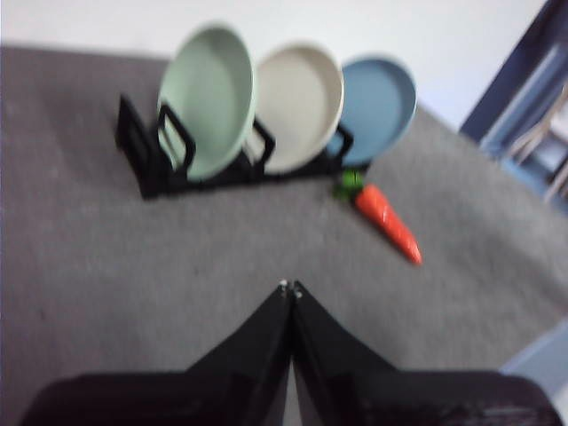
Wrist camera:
* **the cream plate at 301,102 camera depth (m):** 0.600
* **the blue plate at 378,106 camera range (m):** 0.685
* **the green plate at 208,98 depth (m):** 0.547
* **camera depth of the black plate rack at 145,151 (m):** 0.508
* **distance from camera to the carrot at 387,221 (m):** 0.592
